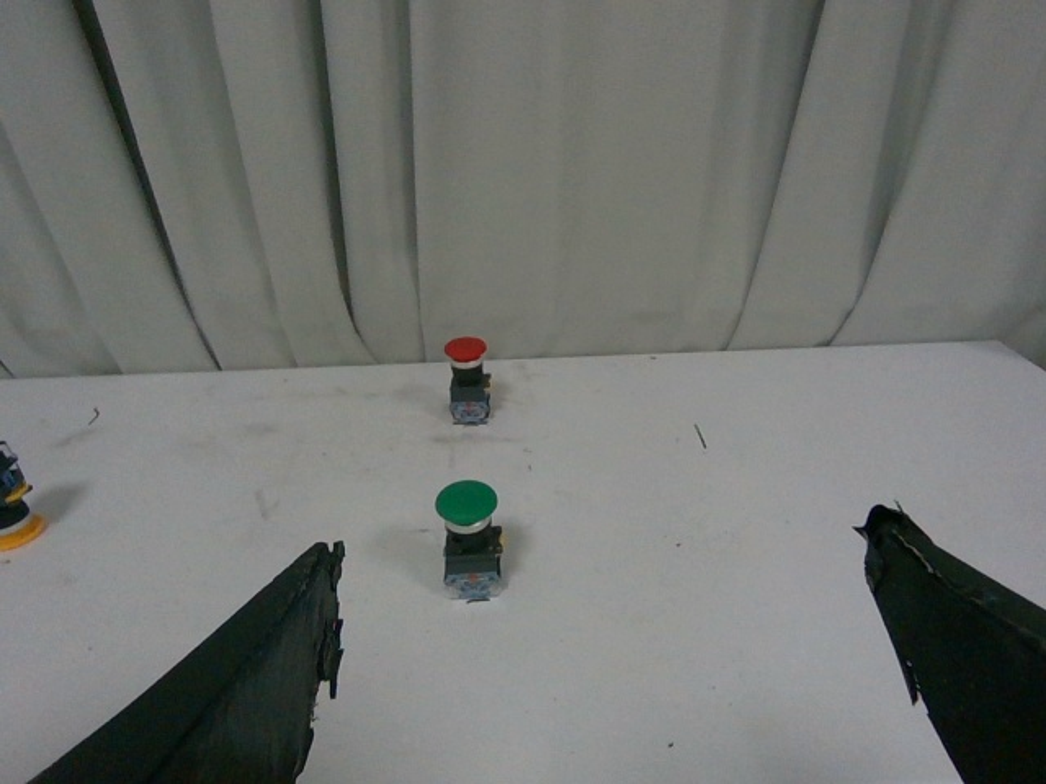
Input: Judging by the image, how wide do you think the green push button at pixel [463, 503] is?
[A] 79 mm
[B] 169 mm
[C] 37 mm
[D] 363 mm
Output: [C]
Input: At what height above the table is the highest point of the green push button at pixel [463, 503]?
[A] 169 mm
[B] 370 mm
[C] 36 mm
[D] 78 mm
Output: [D]
